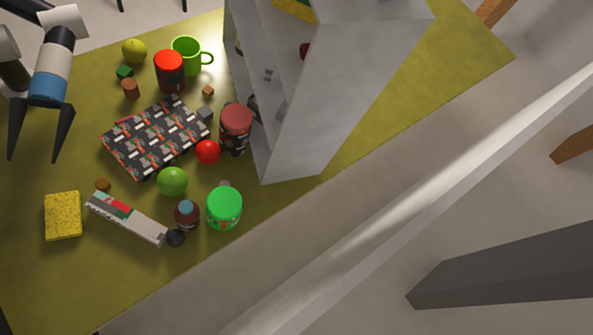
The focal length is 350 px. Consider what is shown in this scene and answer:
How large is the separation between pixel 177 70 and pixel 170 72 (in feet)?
0.061

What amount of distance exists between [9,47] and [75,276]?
50.6cm

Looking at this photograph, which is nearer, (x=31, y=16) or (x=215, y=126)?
(x=31, y=16)

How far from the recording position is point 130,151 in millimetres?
868

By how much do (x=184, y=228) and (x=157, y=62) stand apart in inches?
16.80

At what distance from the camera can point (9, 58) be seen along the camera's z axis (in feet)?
2.501

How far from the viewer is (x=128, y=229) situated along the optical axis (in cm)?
81.0

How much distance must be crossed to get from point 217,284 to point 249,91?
3.445ft

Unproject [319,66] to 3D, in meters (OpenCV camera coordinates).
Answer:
(0.033, -0.149, 0.519)

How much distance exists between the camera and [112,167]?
87.5 centimetres

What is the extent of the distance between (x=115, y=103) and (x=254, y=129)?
1.224 feet

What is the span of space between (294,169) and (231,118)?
20.5 cm

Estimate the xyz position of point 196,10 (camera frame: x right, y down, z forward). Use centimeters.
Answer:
(-66.1, -104.2, 234.5)

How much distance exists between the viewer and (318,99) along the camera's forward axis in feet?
1.993

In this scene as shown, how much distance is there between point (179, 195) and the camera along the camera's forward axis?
34.80 inches

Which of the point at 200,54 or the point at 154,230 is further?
the point at 200,54

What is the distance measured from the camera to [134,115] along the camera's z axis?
93.1 cm

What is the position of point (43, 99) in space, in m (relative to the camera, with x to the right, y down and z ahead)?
(-0.510, -0.138, 0.713)

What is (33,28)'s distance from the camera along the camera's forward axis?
202.2cm

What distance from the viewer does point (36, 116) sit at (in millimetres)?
883

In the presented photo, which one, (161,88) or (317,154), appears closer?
(317,154)
